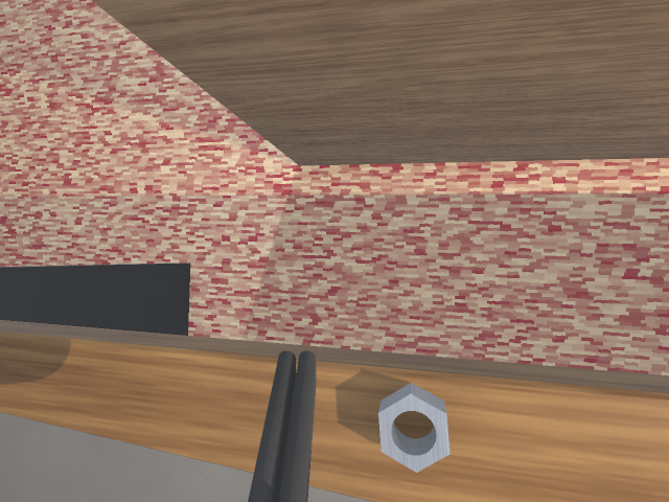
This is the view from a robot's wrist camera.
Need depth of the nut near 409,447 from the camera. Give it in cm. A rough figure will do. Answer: 15
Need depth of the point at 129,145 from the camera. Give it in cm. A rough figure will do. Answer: 121
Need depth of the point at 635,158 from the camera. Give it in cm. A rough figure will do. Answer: 91
